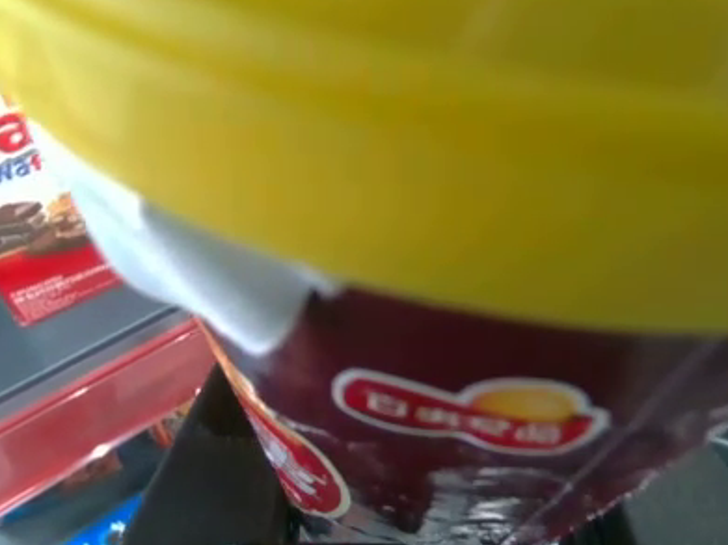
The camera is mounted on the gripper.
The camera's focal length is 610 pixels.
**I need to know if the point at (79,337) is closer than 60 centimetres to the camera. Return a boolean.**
True

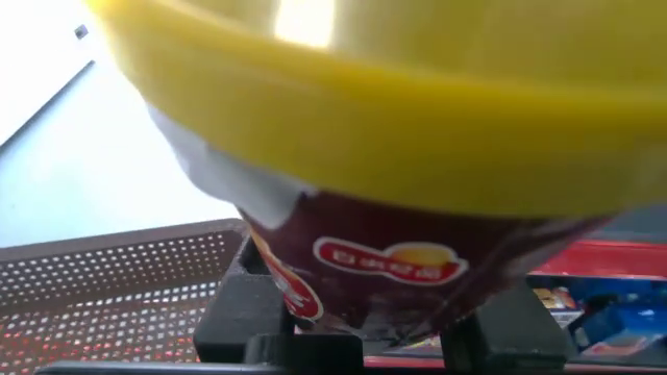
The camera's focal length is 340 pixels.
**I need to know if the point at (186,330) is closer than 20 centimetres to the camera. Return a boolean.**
False

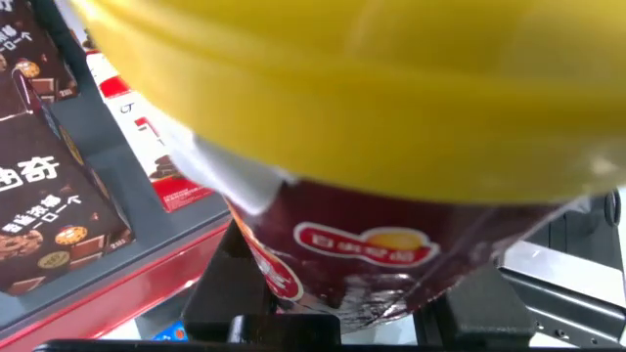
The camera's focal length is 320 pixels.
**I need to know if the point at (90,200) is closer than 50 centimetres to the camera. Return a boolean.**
True

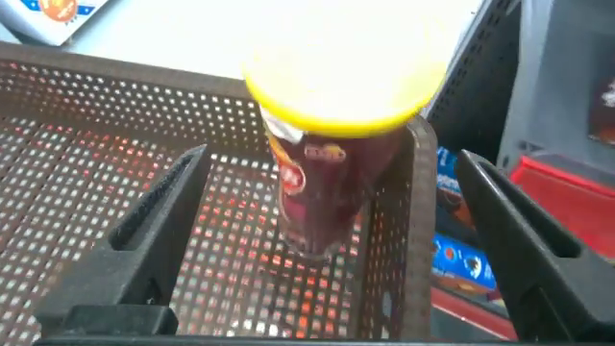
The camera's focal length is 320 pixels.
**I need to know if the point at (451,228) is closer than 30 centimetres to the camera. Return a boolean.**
False

